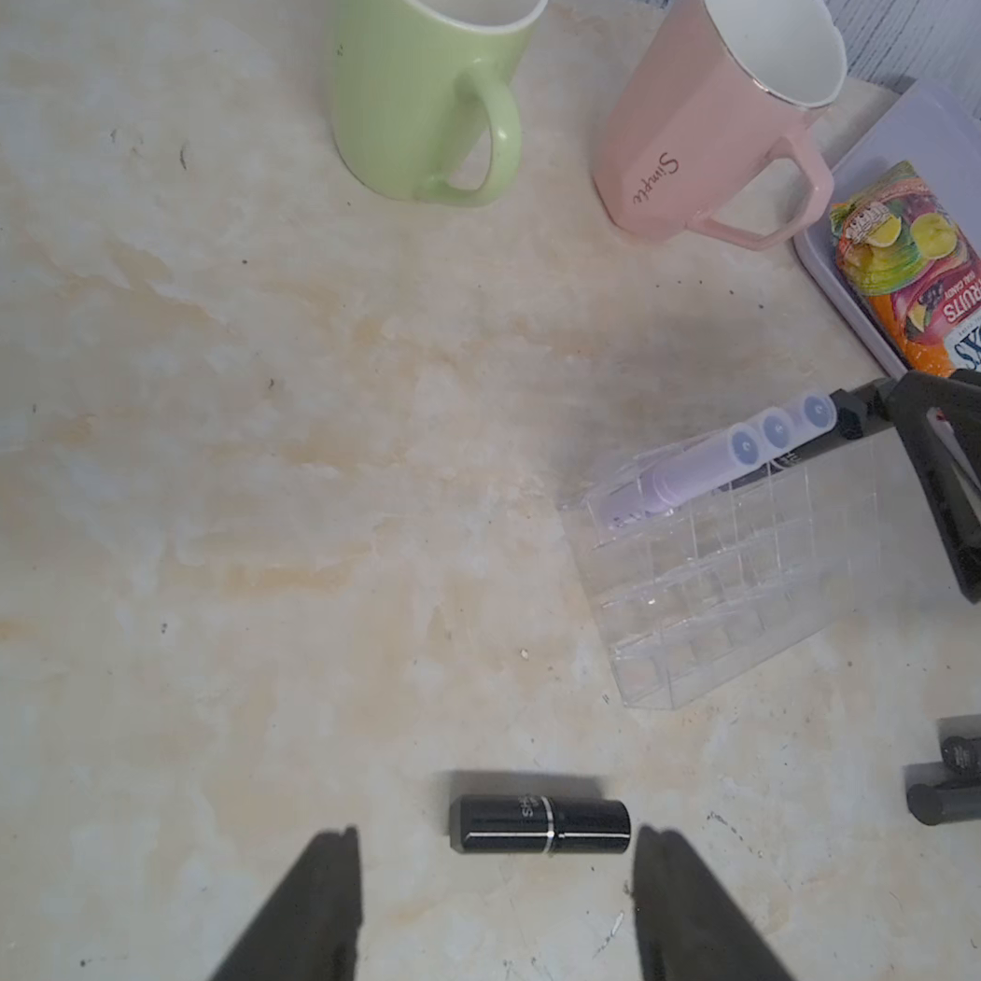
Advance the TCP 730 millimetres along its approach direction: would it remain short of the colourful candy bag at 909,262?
No.
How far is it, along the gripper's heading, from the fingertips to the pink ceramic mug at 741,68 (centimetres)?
24.1 centimetres.
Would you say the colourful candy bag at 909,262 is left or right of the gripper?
Right.
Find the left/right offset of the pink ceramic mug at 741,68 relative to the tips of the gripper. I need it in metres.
Right by 0.108 metres.
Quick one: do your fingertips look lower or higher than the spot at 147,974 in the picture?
Higher.
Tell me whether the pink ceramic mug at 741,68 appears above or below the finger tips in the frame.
Above.
